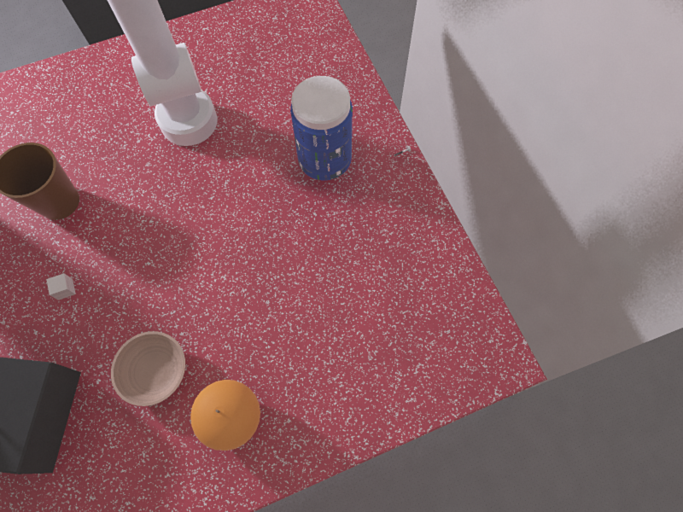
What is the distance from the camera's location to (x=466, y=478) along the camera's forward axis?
1.29 metres

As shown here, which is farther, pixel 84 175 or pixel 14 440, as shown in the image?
pixel 84 175

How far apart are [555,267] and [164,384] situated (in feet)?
2.13

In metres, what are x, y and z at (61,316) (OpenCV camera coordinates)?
(-0.347, 0.074, 0.648)

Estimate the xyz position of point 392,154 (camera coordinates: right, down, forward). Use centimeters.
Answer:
(7.1, -14.2, 73.0)

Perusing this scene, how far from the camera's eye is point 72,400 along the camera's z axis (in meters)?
0.61

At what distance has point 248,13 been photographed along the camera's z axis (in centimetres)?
82.7

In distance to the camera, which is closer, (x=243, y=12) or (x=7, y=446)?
(x=7, y=446)

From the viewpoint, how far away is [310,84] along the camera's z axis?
61.3 cm

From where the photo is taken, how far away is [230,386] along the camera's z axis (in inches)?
22.00

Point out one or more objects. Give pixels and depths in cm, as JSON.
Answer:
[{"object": "jar", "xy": [322, 126], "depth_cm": 60.0}, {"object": "cup", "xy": [31, 174], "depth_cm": 67.7}, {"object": "block", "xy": [61, 287], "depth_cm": 63.9}, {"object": "bowl", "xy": [148, 369], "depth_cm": 62.0}]

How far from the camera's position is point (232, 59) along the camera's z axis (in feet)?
2.60

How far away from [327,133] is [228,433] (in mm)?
347

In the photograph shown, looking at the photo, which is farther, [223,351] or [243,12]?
[243,12]

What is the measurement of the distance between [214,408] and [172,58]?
15.77 inches

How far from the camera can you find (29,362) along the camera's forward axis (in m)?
0.56

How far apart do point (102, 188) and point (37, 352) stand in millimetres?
228

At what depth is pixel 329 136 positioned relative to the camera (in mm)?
617
